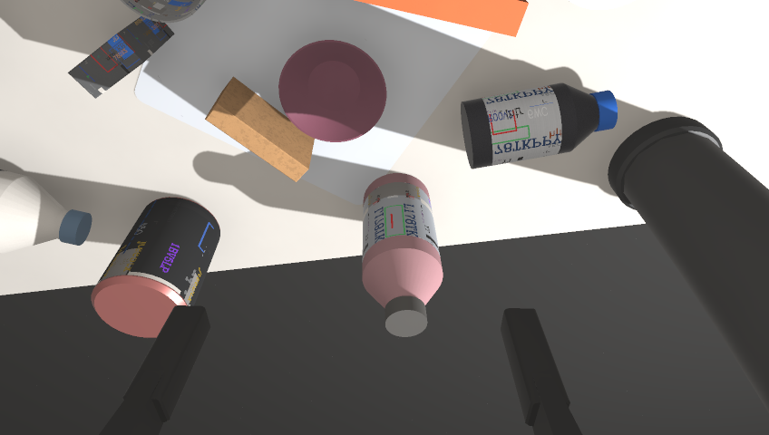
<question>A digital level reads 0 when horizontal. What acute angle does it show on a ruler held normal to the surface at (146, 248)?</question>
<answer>0 degrees</answer>
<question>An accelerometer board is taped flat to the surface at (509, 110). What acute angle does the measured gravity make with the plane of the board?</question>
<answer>31 degrees</answer>
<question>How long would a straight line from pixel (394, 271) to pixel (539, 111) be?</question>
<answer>0.158m</answer>
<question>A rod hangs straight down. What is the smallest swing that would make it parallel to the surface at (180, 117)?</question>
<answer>87 degrees</answer>
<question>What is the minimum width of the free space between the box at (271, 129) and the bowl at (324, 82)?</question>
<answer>0.008m</answer>
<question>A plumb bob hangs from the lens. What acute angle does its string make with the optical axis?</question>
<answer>38 degrees</answer>
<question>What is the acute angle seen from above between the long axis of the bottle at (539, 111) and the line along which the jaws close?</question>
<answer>11 degrees</answer>
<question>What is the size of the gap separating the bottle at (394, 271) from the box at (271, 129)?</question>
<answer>0.068m</answer>
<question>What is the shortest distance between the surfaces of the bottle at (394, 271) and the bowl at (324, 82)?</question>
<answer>0.055m</answer>
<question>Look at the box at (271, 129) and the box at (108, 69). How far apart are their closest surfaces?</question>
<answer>0.049m</answer>
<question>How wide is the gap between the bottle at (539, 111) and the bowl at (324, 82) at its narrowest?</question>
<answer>0.059m</answer>
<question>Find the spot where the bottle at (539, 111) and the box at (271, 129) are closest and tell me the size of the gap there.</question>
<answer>0.126m</answer>
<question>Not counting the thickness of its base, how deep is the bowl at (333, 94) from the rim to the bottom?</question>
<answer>0.016m</answer>
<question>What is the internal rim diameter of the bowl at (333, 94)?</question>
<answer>0.079m</answer>
